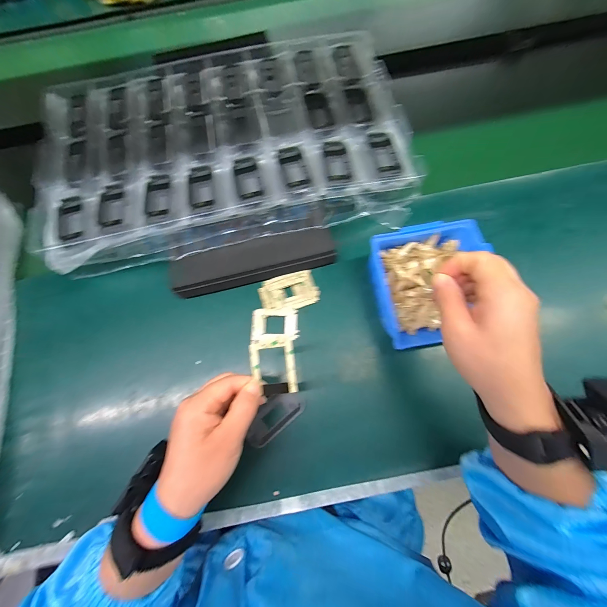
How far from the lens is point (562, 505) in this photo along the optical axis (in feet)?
0.59

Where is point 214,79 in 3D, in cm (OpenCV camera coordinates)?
(-13.8, -34.6, 40.0)

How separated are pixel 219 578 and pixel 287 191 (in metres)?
0.41

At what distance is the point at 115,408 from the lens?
365mm

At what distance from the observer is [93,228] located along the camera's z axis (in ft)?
1.10

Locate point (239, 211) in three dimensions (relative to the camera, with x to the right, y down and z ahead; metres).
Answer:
(-0.082, -0.118, 0.333)

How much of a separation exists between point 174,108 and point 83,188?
17.3cm

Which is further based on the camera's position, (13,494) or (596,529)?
(13,494)

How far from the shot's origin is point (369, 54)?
416 mm

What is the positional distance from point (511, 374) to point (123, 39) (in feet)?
3.21

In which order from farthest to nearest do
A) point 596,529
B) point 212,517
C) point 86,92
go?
point 86,92 → point 212,517 → point 596,529

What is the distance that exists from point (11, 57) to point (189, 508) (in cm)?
100.5

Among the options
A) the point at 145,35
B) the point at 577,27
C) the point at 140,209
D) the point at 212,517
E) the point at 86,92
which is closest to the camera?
the point at 212,517

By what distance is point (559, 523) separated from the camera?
0.583ft

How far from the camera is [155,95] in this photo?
0.41 metres

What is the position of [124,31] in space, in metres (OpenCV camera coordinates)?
(-0.419, -0.637, 0.608)

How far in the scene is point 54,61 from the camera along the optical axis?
24.29 inches

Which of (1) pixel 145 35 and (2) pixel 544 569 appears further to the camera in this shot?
(1) pixel 145 35

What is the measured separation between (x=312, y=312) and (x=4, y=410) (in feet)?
1.34

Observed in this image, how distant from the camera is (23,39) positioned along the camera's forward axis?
0.59 metres

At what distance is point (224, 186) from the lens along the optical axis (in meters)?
0.34

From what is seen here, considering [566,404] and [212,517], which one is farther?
[212,517]

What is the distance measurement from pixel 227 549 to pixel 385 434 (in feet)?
0.69
